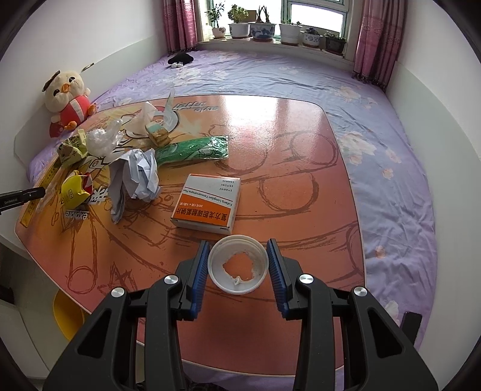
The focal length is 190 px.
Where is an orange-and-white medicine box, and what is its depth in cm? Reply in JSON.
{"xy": [207, 207], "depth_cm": 14.5}
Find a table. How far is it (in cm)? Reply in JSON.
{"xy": [300, 168], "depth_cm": 19.0}
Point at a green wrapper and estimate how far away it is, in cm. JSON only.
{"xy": [195, 150], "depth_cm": 19.4}
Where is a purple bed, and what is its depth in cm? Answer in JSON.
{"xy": [375, 126], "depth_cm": 67.3}
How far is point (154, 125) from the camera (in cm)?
22.1
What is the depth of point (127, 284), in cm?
12.2
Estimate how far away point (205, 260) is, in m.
0.098
